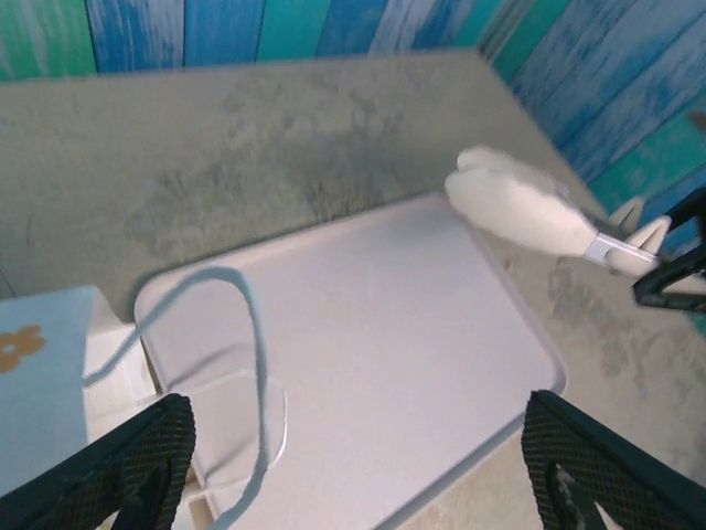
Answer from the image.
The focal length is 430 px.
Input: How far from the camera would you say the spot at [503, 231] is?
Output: Maybe 26.4 cm.
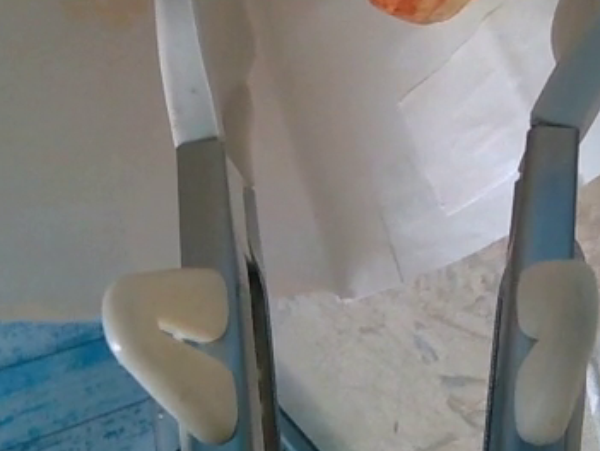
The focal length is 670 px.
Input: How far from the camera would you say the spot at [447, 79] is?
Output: Maybe 20.5 cm.
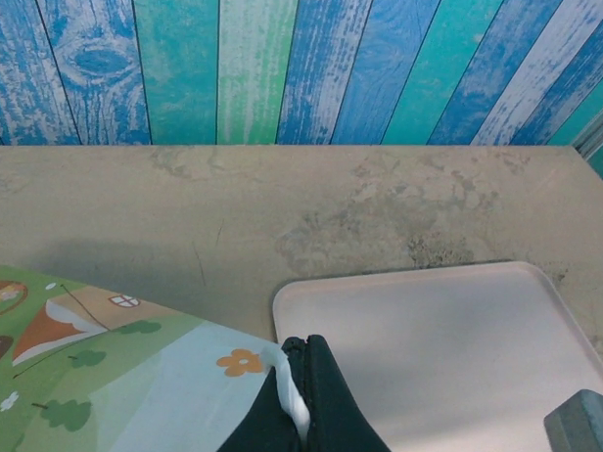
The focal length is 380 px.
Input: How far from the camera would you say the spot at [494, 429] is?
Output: Maybe 39.0 cm.
